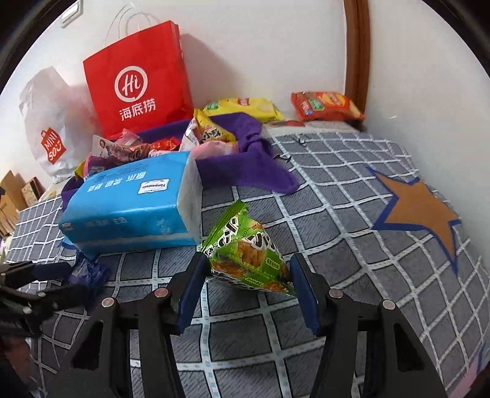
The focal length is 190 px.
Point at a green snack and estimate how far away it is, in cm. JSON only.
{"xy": [248, 257], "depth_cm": 9.8}
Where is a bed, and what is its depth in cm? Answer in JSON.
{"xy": [352, 196], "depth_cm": 19.3}
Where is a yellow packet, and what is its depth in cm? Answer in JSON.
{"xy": [241, 107], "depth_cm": 38.0}
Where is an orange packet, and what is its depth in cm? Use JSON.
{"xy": [327, 105], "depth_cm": 39.8}
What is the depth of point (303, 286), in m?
0.086
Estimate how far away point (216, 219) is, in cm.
18.6
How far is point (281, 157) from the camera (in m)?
0.259
